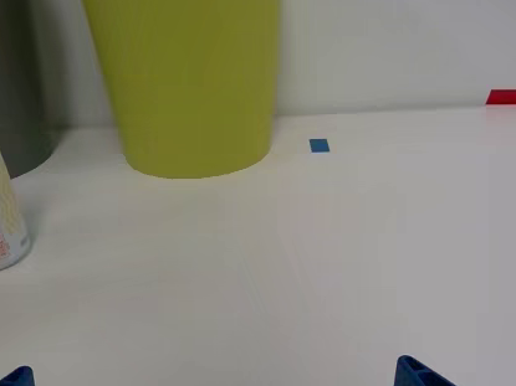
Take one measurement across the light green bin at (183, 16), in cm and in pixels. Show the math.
True size ~ 16.6 cm
Opposite edges: (92, 32), (277, 32)
Apparent size = 277 - 92 = 185 px
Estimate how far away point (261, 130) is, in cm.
48.1
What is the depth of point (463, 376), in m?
0.25
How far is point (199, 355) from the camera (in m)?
0.27
